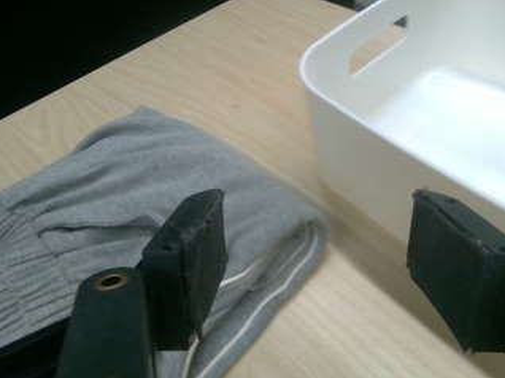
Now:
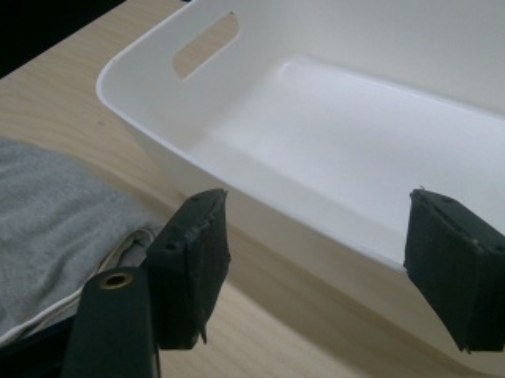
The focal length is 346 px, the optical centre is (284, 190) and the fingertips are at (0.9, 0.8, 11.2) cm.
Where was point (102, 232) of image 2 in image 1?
[270, 218]
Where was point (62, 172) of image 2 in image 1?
[217, 150]
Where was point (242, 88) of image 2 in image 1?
[389, 91]
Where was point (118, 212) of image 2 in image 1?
[285, 200]
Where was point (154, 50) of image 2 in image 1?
[340, 43]
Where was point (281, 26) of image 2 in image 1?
[440, 34]
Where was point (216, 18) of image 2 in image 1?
[394, 19]
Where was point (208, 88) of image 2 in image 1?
[365, 88]
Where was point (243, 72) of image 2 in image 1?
[395, 76]
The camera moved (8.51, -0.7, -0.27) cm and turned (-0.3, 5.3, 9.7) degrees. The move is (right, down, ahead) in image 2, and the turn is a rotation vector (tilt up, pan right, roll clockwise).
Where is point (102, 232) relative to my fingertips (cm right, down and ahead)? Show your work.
Same point in image 1: (270, 218)
Lens distortion: small
Without the rotation = (270, 218) rotated by (0.3, -5.3, -9.7) degrees = (243, 221)
Parallax in x = 243 - 102 = 141 px
Pixels from centre = 243 - 284 = -41 px
Depth = (focal length * move right - pixels from centre * move ahead) / parallax = (346 * 8.51 - (-41) * (-0.27)) / 141 = (2944.46 - 11.07) / 141 = 2933.39 / 141 = 20.8 cm
Right of the camera = (x - centre x) * depth / focal length = (102 - 284) * 20.8 / 346 = -10.9 cm
Down from the camera = (y - centre y) * depth / focal length = (232 - 190) * 20.8 / 346 = 2.5 cm
Offset = (right, down, depth) - fingertips = (-10.9, 2.5, 20.8) - (0.9, 0.8, 11.2) = (-11.8, 1.7, 9.6) cm
Between the fingers? no
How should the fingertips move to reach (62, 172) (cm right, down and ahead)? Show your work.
Same point in image 1: (217, 150)
Lens distortion: small
Without the rotation = (217, 150) rotated by (0.3, -5.3, -9.7) degrees = (177, 162)
Parallax in x = 177 - 62 = 115 px
Pixels from centre = 177 - 284 = -107 px
Depth = (focal length * move right - pixels from centre * move ahead) / parallax = (346 * 8.51 - (-107) * (-0.27)) / 115 = (2944.46 - 28.89) / 115 = 2915.57 / 115 = 25.4 cm
Right of the camera ~ -16.5 cm
Down from the camera ~ -1.3 cm
Offset = (right, down, depth) - fingertips = (-16.5, -1.3, 25.4) - (0.9, 0.8, 11.2) = (-17.4, -2.1, 14.2) cm
Between the fingers? no
